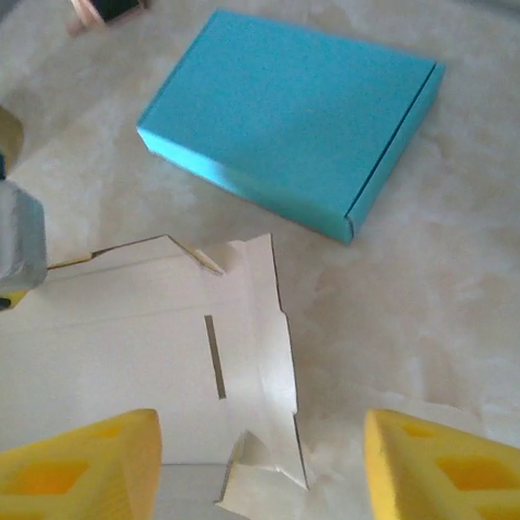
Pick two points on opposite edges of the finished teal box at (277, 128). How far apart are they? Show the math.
Actual size ≈ 13.9 cm
Edge pixels: (245, 199), (322, 32)
Size in pixels = √((322 - 245)² + (199 - 32)²) = 184 px
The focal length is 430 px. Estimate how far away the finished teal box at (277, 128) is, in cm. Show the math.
Depth = focal length × actual size / size in pixels = 430 × 13.9 / 184 = 32.5 cm
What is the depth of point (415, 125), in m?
0.30
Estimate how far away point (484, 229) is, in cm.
27.5
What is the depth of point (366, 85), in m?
0.30
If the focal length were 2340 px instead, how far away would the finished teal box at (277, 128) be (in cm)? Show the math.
Depth = focal length × actual size / size in pixels = 2340 × 13.9 / 184 = 176.8 cm
